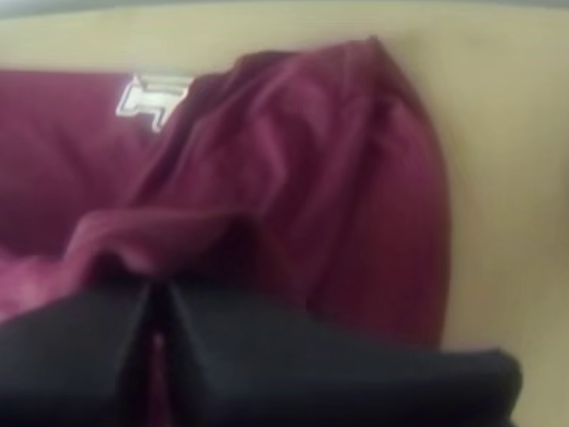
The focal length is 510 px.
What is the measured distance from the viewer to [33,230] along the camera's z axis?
32.9 cm

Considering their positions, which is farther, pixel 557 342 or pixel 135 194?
pixel 135 194

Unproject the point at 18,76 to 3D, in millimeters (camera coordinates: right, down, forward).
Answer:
(-234, -120, 400)

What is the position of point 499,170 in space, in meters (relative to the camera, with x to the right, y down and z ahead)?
(0.139, -0.022, 0.307)

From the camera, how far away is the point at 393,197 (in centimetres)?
30.6

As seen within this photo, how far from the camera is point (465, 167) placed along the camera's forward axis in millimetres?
311

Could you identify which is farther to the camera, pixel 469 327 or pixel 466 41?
pixel 466 41

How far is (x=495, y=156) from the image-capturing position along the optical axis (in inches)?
12.26

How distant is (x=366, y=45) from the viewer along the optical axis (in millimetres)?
336

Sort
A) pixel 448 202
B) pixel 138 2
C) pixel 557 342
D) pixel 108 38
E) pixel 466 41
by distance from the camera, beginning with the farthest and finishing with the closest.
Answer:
1. pixel 138 2
2. pixel 108 38
3. pixel 466 41
4. pixel 448 202
5. pixel 557 342

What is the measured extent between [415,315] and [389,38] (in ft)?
0.66

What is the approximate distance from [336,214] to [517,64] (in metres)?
0.18

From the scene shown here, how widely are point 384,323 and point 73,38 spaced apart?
0.35 metres

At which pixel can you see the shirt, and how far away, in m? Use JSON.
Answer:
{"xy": [344, 188], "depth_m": 0.305}

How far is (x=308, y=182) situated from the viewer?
1.015ft

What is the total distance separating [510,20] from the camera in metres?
0.35

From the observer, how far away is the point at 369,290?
0.29m

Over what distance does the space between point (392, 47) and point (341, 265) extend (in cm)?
16.7
